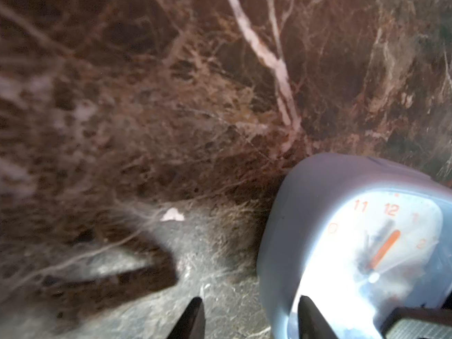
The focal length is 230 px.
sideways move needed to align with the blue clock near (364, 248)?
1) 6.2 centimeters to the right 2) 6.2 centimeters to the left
1

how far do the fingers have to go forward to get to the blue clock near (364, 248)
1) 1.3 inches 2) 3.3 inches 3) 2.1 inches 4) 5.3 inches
1

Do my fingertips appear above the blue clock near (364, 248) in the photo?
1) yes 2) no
2

